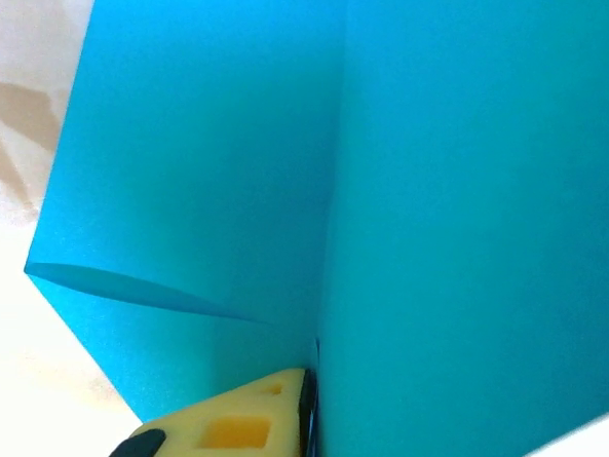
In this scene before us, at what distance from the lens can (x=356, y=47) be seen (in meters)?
0.07

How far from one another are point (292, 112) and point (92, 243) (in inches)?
1.66

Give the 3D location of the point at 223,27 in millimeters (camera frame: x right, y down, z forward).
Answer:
(-13, -31, 63)

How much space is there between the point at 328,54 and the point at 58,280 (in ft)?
0.20

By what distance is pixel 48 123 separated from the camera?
64 millimetres

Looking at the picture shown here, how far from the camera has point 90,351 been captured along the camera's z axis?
80mm

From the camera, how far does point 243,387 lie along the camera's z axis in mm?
78

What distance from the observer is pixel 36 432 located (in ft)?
0.28

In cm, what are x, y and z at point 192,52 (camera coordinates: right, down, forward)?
(-1.7, -2.7, 6.4)

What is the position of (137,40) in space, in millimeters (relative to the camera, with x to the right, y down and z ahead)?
(-25, -28, 62)

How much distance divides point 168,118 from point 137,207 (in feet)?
0.06

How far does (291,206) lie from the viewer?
2.98 inches

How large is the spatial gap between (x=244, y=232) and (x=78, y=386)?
48 millimetres

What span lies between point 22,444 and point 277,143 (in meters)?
0.08

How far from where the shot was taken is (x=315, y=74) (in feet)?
0.22

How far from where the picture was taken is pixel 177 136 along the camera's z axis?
68 mm

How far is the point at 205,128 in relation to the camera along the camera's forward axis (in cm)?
6.8

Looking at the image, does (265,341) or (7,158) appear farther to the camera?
(265,341)

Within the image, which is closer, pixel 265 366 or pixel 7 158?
pixel 7 158

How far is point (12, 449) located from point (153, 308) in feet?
0.15

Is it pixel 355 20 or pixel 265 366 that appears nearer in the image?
pixel 355 20
